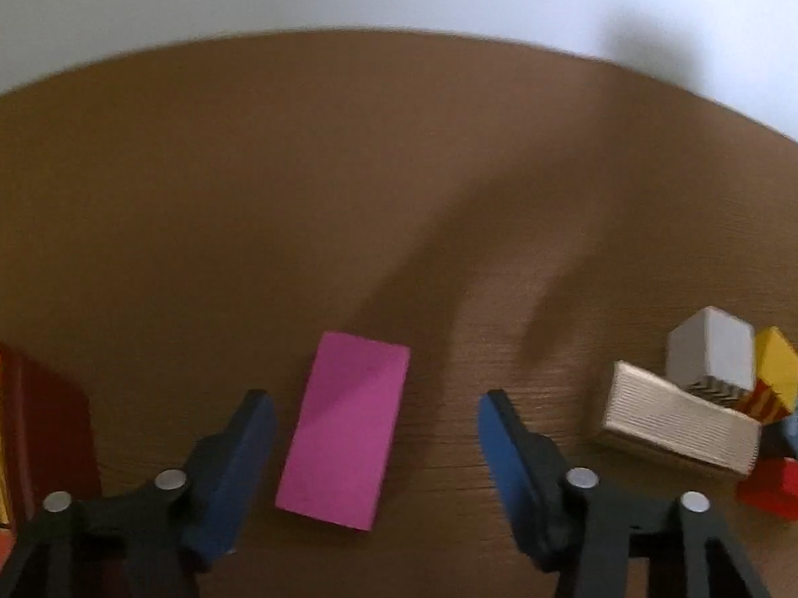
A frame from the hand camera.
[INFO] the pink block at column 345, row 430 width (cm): 3.5
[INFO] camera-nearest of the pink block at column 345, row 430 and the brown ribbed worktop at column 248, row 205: pink block
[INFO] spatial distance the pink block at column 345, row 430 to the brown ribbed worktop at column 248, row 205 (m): 0.127
